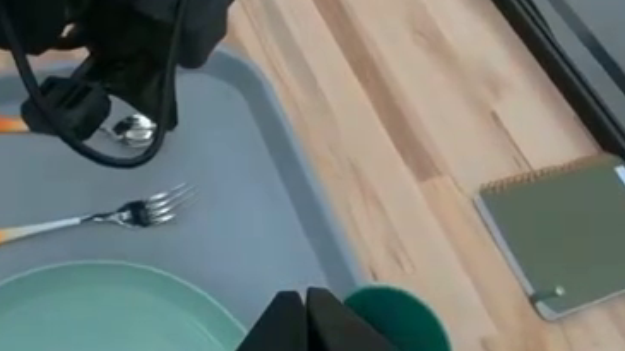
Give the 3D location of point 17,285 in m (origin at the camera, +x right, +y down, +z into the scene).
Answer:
(-0.206, 0.076, 0.354)

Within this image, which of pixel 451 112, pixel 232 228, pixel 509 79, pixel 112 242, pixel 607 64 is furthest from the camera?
pixel 607 64

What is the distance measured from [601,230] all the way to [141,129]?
0.443 metres

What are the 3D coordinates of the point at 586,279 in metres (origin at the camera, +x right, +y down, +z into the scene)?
(0.243, 0.095, 0.516)

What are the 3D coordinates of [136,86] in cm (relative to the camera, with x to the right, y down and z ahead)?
(-12.5, -6.3, 37.9)

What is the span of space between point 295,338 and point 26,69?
10.89 inches

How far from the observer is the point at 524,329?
485mm

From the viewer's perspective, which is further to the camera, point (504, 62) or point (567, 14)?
point (567, 14)

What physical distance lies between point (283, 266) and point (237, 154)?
0.116 metres

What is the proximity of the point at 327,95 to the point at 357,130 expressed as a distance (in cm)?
5.0

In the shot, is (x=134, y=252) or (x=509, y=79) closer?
(x=134, y=252)

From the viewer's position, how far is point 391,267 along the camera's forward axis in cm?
48.4

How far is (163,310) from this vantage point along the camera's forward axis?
0.391 meters

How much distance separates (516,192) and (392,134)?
0.129m

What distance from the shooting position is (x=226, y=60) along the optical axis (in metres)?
0.540

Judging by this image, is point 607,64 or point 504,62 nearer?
point 504,62

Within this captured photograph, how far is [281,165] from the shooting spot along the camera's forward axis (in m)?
0.503

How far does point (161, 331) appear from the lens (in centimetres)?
38.7

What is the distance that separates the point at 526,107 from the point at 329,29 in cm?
23.1

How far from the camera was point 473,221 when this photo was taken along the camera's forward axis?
53.3 cm

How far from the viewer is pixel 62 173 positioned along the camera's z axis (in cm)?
44.7

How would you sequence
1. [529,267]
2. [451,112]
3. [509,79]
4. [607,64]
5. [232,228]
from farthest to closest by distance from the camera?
[607,64]
[509,79]
[451,112]
[529,267]
[232,228]

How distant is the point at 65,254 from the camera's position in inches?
16.11
